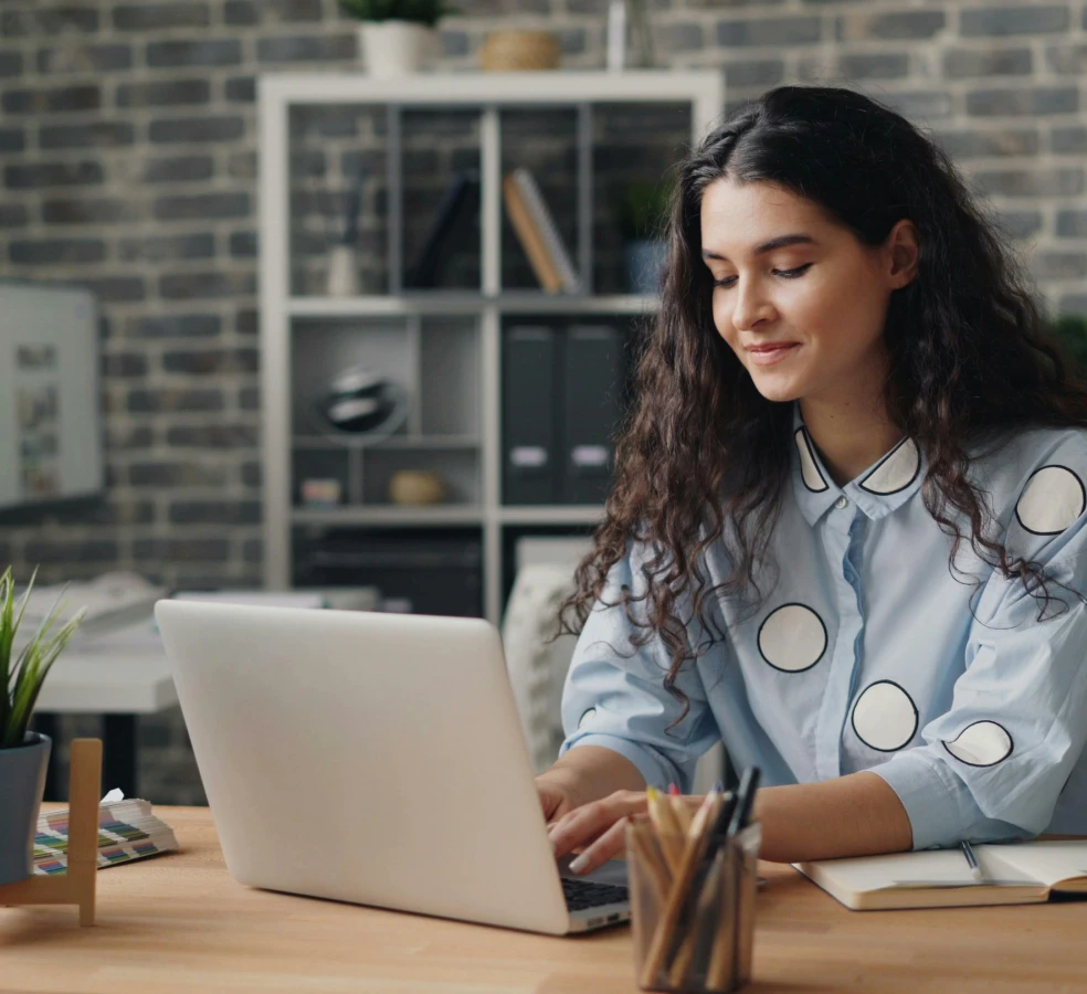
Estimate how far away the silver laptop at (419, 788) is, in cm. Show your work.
Endpoints: (155, 610), (627, 916)
Actual size ≈ 39.5 cm
Size in pixels = √((627 − 155)² + (916 − 610)²) = 563 px
Focal length ≈ 1510 px
Distance from the camera = focal length × actual size / size in pixels = 1510 × 39.5 / 563 = 105.9 cm
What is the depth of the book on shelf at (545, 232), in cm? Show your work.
Endpoints: (514, 170), (569, 295)
Actual size ≈ 30.7 cm
Size in pixels = √((569 − 514)² + (295 − 170)²) = 137 px
Distance from the camera = focal length × actual size / size in pixels = 1510 × 30.7 / 137 = 338.4 cm
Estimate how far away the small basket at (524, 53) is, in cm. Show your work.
Endpoints: (478, 51), (561, 51)
Actual size ≈ 18.6 cm
Size in pixels = 561 − 478 = 83 px
Distance from the camera = focal length × actual size / size in pixels = 1510 × 18.6 / 83 = 338.4 cm
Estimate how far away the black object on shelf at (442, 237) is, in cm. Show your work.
Endpoints: (475, 177), (419, 289)
Actual size ≈ 28.4 cm
Size in pixels = √((475 − 419)² + (289 − 177)²) = 125 px
Distance from the camera = focal length × actual size / size in pixels = 1510 × 28.4 / 125 = 343.1 cm
